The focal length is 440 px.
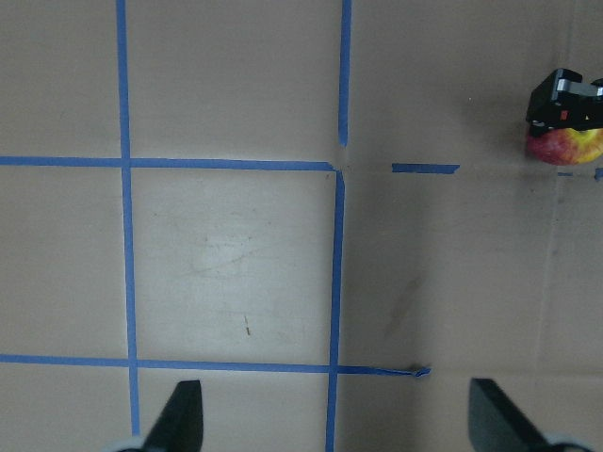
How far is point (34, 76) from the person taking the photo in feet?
1.556

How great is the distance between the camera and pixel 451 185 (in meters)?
0.481

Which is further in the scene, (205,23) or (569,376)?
(569,376)

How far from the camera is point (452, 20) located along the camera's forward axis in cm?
45.5

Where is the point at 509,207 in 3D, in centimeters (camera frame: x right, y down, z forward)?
(22.6, -2.0, 48.3)

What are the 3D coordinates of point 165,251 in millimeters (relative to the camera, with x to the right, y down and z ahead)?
(-161, 31, 501)

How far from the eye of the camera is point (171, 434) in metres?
0.113

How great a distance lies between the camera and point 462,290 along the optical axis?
0.499m

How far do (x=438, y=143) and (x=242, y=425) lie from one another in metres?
0.404

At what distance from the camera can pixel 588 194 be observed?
1.570 feet

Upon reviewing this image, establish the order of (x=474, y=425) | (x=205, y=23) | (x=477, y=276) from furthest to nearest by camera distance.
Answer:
(x=477, y=276) → (x=205, y=23) → (x=474, y=425)

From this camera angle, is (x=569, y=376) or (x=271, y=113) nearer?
(x=271, y=113)

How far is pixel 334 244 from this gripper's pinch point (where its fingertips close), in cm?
33.7

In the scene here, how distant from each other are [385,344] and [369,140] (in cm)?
23.6

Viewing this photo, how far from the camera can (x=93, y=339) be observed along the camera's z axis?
20.46 inches

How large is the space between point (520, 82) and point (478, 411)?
0.424m

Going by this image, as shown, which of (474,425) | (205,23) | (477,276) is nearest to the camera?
(474,425)

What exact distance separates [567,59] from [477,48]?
3.79 inches

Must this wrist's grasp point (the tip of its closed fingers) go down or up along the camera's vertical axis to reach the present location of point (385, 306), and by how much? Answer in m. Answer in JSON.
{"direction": "down", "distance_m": 0.036}

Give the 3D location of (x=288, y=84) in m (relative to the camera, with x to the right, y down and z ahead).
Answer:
(-0.018, -0.152, 0.469)

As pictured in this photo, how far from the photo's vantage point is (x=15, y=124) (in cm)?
48.3

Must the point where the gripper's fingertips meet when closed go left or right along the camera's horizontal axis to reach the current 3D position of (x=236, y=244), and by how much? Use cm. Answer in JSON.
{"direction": "left", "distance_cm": 9.0}

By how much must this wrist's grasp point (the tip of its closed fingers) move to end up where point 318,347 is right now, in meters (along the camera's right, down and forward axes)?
(0.004, 0.086, 0.354)

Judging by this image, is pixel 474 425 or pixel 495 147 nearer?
pixel 474 425

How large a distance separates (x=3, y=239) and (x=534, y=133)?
0.598 m

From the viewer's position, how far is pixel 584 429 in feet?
1.713

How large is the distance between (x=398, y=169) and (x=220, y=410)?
356mm
